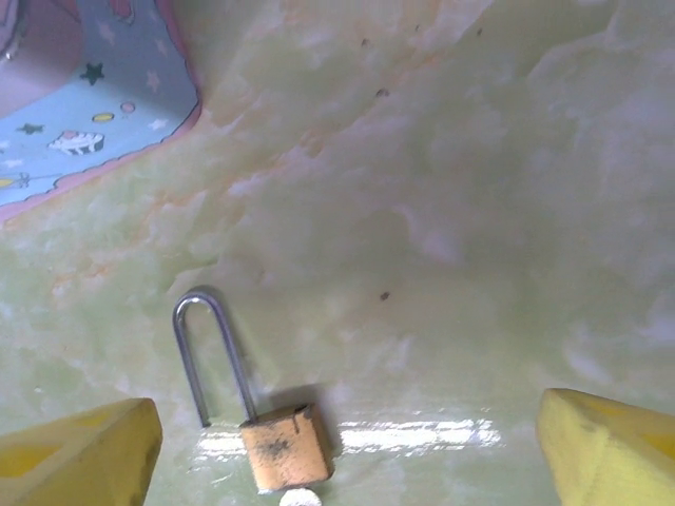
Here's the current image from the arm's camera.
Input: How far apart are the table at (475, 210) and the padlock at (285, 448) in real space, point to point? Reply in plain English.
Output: Around 10.7 cm, point to point.
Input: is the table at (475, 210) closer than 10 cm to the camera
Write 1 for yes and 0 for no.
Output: 0
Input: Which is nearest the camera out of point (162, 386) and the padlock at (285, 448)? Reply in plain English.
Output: The padlock at (285, 448), by the look of it.
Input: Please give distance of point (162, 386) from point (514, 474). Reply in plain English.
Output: Just about 14.0 cm.
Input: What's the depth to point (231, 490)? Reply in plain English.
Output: The camera is 16.7 cm from point (231, 490).
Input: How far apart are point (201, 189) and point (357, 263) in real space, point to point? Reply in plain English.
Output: About 6.8 cm apart.
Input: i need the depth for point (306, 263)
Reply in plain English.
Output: The camera is 15.4 cm from point (306, 263).
